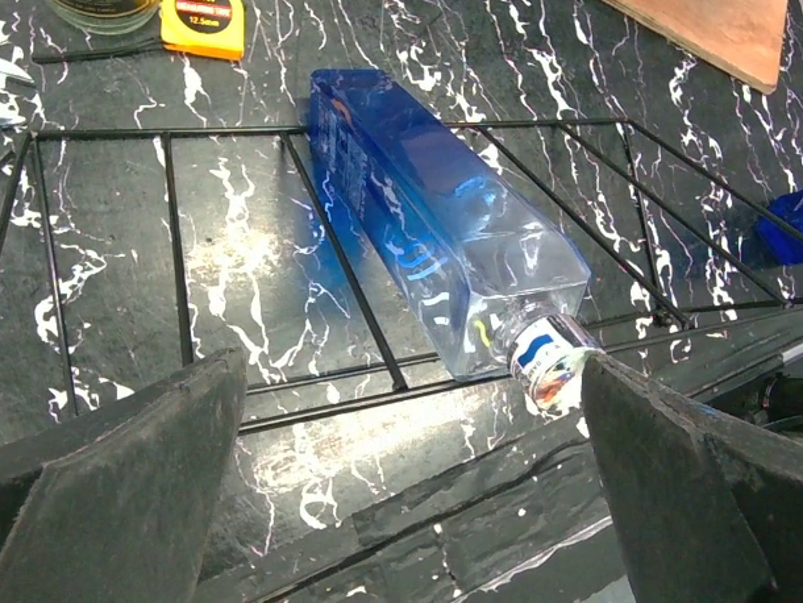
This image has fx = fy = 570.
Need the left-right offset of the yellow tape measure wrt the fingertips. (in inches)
left: 6.1 inches
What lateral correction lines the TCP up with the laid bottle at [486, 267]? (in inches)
right: 1.1 inches
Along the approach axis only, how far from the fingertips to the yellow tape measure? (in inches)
13.2 inches
